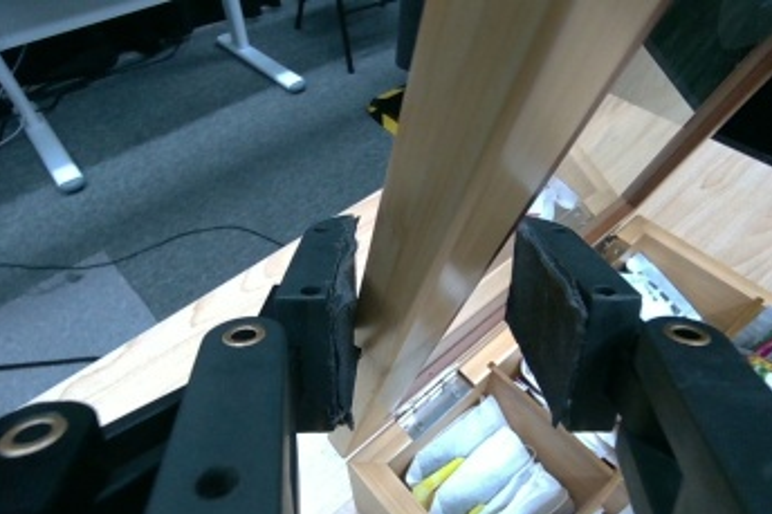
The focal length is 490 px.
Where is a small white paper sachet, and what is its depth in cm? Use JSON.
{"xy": [499, 459], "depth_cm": 22.9}
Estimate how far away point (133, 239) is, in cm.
126.4
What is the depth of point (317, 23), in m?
2.043
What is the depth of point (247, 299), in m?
0.346
